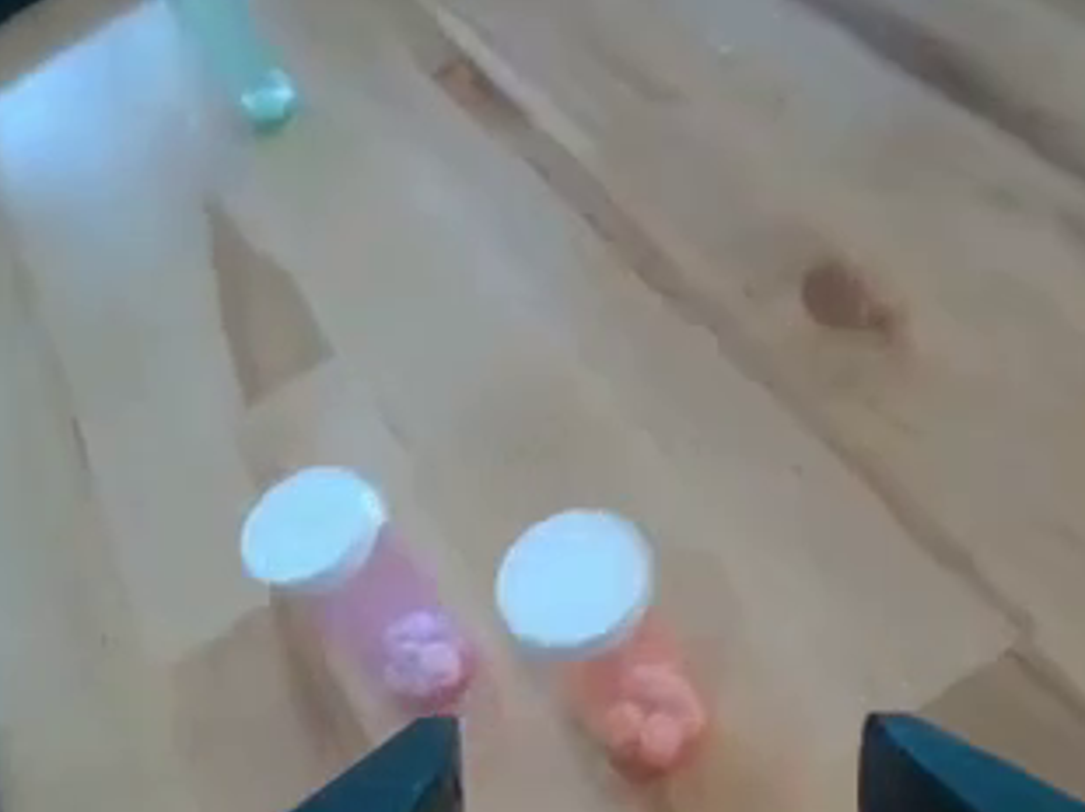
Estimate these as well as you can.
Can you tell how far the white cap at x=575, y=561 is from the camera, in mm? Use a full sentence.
The z-distance from the camera to the white cap at x=575, y=561 is 194 mm.
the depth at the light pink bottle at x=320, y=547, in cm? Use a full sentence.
From the lens, the light pink bottle at x=320, y=547 is about 21.3 cm away.
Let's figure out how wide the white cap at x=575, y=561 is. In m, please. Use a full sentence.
The true width of the white cap at x=575, y=561 is 0.027 m.
